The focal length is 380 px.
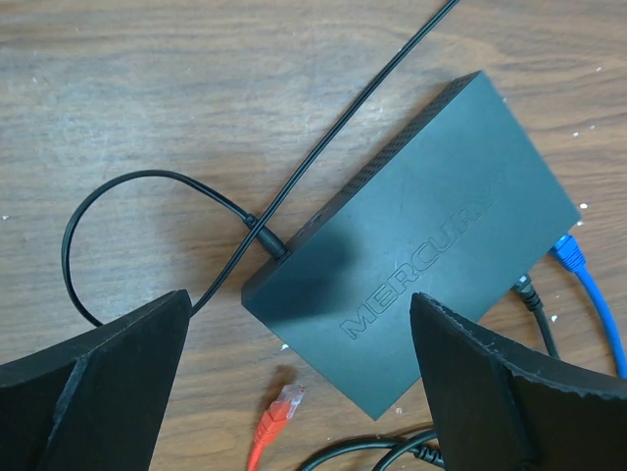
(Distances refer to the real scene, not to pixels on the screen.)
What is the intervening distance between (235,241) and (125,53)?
9.9 centimetres

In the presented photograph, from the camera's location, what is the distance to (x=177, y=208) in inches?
7.35

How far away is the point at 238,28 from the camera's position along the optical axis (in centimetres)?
17.7

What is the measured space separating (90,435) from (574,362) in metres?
0.28

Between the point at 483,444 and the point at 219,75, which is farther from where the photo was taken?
the point at 219,75

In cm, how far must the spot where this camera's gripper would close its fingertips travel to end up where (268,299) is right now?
3.4

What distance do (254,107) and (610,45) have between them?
205 millimetres

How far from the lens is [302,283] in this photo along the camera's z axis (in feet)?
0.59

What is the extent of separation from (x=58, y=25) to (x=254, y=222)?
11.9cm

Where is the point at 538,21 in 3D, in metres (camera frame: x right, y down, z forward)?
(0.118, -0.117, 0.204)

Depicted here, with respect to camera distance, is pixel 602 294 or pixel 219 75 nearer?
pixel 219 75

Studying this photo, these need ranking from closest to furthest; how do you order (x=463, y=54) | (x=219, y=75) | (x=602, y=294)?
(x=219, y=75) < (x=463, y=54) < (x=602, y=294)

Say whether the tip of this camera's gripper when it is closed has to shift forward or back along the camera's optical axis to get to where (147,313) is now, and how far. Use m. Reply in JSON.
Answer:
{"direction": "back", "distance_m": 0.034}

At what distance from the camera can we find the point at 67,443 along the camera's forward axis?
76mm

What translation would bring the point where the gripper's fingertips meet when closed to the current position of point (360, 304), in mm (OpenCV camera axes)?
(28, 8, 39)

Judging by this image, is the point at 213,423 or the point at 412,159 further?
the point at 213,423

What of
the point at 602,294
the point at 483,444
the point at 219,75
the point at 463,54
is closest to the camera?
the point at 483,444

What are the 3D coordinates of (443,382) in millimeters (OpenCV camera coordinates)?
(35, 40, 106)

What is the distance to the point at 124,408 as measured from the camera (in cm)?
9.8

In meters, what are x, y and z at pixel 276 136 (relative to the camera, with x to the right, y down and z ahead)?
(-0.021, -0.050, 0.189)

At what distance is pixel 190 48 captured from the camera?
174mm

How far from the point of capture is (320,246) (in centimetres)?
17.8

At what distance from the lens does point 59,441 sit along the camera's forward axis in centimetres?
7.3

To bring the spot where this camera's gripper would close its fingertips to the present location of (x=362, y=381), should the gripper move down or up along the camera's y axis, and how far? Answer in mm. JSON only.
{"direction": "down", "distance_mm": 49}

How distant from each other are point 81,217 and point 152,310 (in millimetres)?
92

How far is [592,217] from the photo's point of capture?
23.5cm

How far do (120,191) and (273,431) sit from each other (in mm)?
148
